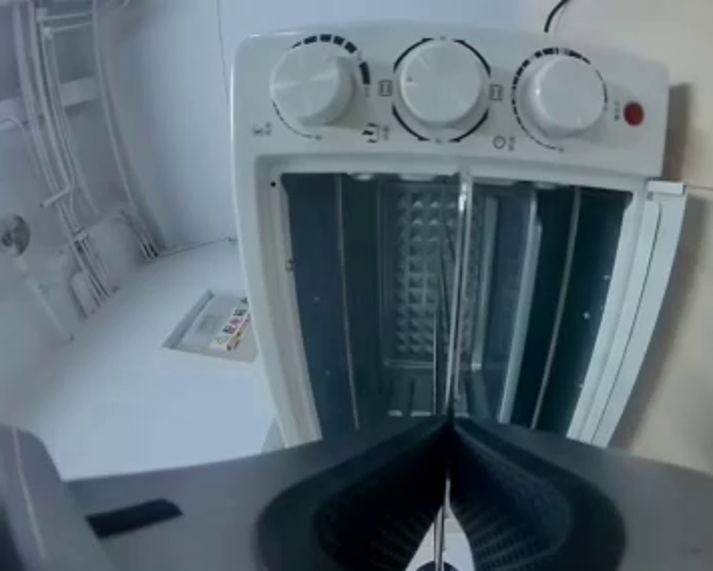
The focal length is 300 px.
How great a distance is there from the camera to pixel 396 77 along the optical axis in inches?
5.27

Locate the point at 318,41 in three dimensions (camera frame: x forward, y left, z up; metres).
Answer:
(0.137, 0.028, 0.127)

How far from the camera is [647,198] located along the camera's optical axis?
0.119m

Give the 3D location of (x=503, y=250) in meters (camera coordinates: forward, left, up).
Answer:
(0.353, -0.186, 0.045)

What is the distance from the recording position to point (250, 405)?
1214 mm

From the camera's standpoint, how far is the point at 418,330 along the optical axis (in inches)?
19.03

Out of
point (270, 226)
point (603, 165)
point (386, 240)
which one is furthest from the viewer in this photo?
point (386, 240)

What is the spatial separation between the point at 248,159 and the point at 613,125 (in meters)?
0.207

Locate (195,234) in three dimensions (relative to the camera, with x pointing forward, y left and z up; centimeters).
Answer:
(227.5, 122.6, 36.5)

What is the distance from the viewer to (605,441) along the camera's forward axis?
15.7cm

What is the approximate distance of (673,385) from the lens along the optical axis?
114 millimetres

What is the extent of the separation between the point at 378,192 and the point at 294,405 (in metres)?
0.289

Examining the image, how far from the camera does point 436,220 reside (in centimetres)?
41.1

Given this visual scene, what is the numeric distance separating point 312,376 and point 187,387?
1359 millimetres

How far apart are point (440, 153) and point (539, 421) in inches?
11.17

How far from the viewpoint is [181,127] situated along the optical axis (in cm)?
178.1

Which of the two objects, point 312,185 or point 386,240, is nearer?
point 312,185

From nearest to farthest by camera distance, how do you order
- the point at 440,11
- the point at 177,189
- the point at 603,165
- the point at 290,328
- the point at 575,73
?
the point at 575,73 < the point at 603,165 < the point at 290,328 < the point at 440,11 < the point at 177,189

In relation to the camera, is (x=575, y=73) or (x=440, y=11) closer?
(x=575, y=73)

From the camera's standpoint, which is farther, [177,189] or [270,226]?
[177,189]

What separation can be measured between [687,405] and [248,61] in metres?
0.322

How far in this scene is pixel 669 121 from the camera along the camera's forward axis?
11.1 centimetres

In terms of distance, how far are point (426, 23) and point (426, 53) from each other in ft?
0.104
